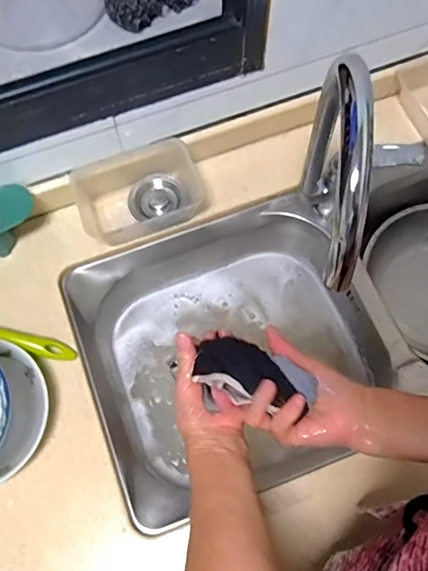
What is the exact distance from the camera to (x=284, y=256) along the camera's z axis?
0.802 meters

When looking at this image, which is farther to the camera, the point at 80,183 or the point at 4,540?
the point at 80,183

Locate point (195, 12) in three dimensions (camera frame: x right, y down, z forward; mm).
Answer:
(-26, -362, 678)

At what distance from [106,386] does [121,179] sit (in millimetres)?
294

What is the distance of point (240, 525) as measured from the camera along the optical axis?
14.93 inches

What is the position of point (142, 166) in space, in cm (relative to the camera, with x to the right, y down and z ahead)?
(-10.2, -16.8, 70.8)

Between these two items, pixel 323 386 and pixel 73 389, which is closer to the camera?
pixel 323 386

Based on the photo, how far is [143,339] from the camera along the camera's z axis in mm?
759

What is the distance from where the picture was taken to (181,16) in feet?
2.172

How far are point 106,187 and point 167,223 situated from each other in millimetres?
118

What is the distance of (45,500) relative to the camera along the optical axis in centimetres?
55.9

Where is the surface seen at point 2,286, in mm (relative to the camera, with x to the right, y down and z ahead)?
(-292, 2, 672)

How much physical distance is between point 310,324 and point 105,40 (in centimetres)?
48.9

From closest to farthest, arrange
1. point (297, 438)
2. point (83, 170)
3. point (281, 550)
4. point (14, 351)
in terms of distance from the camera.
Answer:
point (297, 438) → point (281, 550) → point (14, 351) → point (83, 170)

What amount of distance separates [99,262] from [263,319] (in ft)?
0.887

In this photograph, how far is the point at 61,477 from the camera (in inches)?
22.37

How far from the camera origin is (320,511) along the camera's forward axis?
54.9 cm

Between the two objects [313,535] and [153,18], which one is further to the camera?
[153,18]

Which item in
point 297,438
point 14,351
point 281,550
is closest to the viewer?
point 297,438

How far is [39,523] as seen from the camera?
549 mm

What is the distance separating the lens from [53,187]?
679 mm

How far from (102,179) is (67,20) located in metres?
0.206

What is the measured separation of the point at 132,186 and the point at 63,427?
1.122 ft
